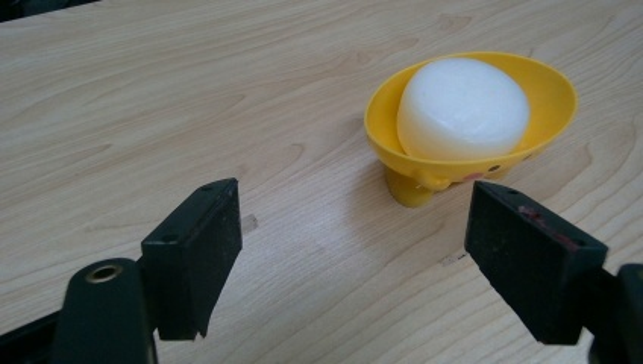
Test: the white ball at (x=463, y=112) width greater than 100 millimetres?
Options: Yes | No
No
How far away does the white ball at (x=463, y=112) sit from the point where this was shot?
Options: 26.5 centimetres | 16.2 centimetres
16.2 centimetres
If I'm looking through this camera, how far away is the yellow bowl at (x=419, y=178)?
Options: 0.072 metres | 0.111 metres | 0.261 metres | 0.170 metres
0.170 metres
